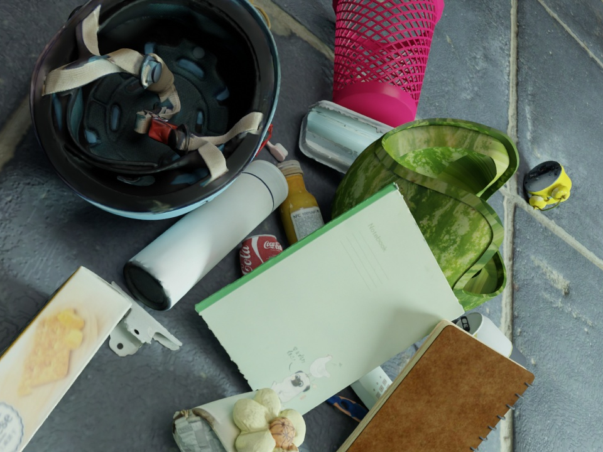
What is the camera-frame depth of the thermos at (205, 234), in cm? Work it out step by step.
Opposite edges: (134, 296), (284, 176)
Physical span parallel to the image plane ≈ 22.3 cm
Span in the image = √((284 − 134)² + (296 − 176)²) = 192 px
Focal length ≈ 580 px
Distance from the camera = focal length × physical span ÷ span in the image = 580 × 22.3 ÷ 192 = 67.4 cm
